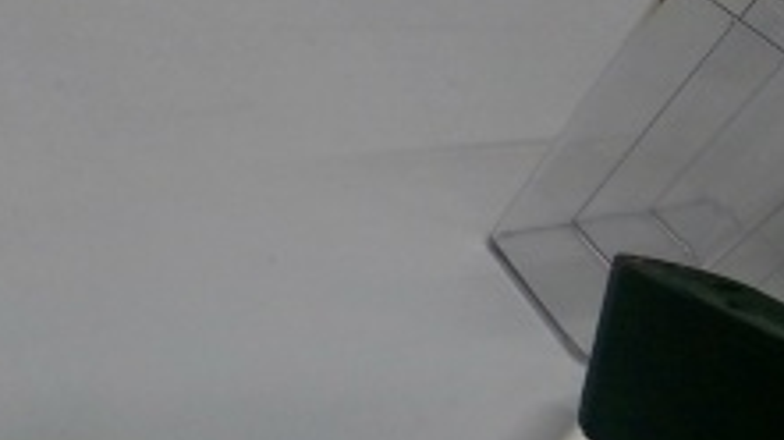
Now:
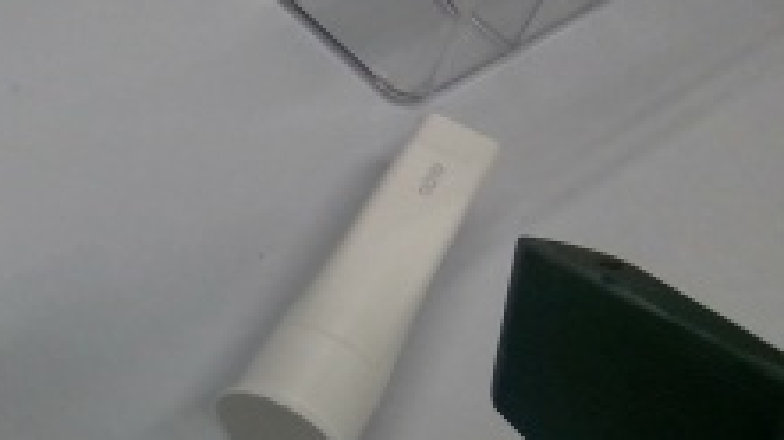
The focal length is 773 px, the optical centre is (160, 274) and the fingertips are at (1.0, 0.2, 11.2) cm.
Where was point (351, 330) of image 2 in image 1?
out of view
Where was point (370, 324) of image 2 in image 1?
out of view
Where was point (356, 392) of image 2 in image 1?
out of view
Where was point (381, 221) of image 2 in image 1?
out of view
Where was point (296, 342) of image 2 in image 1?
out of view
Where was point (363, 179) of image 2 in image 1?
[550, 422]
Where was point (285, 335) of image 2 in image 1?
out of view
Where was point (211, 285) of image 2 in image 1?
out of view
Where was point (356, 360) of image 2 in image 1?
out of view
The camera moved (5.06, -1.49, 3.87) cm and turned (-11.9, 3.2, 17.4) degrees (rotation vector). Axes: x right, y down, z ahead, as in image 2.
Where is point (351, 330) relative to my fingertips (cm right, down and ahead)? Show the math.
Match in image 1: out of view, so can't triangulate
Depth by eye: about 14.5 cm
Right of the camera = (x - centre x) * depth / focal length = (351 - 160) * 14.5 / 773 = 3.6 cm
Down from the camera = (y - centre y) * depth / focal length = (330 - 274) * 14.5 / 773 = 1.1 cm
From the fingertips = (right, down, depth) - fingertips = (3.6, 1.1, 14.5) - (1.0, 0.2, 11.2) = (2.6, 0.9, 3.3) cm
If I closed now, would that point be between the fingertips? no
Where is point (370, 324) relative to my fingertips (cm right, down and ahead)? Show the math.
Match in image 1: out of view, so can't triangulate
Depth by eye: about 14.7 cm
Right of the camera = (x - centre x) * depth / focal length = (370 - 160) * 14.7 / 773 = 4.0 cm
Down from the camera = (y - centre y) * depth / focal length = (324 - 274) * 14.7 / 773 = 1.0 cm
From the fingertips = (right, down, depth) - fingertips = (4.0, 1.0, 14.7) - (1.0, 0.2, 11.2) = (3.0, 0.8, 3.5) cm
If I closed now, would that point be between the fingertips? no
